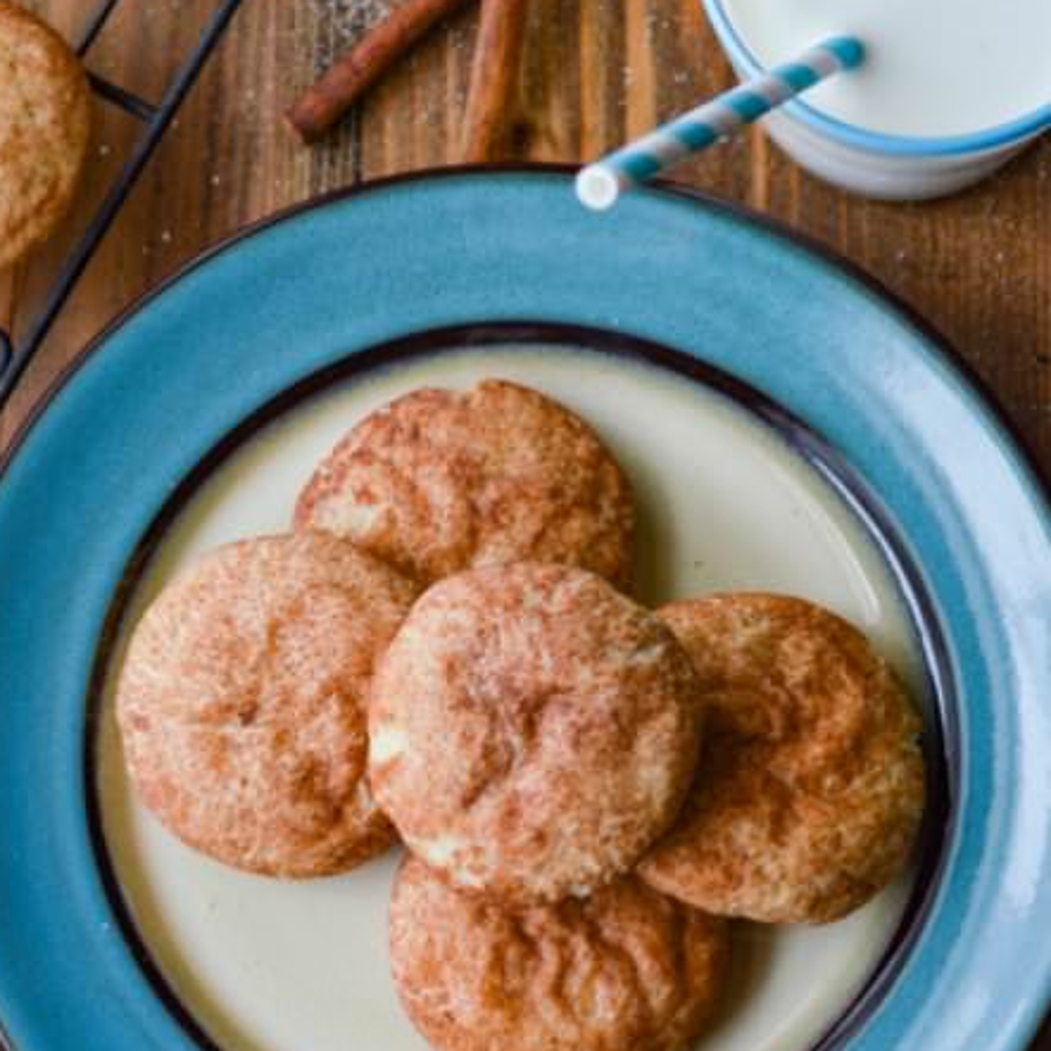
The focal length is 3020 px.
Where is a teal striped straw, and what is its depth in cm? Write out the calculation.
Position in the image: (712, 122)
Edge pixels: (579, 196), (859, 41)
Size in the image = √((859 − 579)² + (196 − 41)²) = 320 px
Actual size ≈ 6.5 cm
Depth = focal length × actual size ÷ size in the image = 3020 × 6.5 ÷ 320 = 61.3 cm
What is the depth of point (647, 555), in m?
0.697
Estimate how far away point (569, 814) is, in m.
0.620
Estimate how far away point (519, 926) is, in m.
0.667
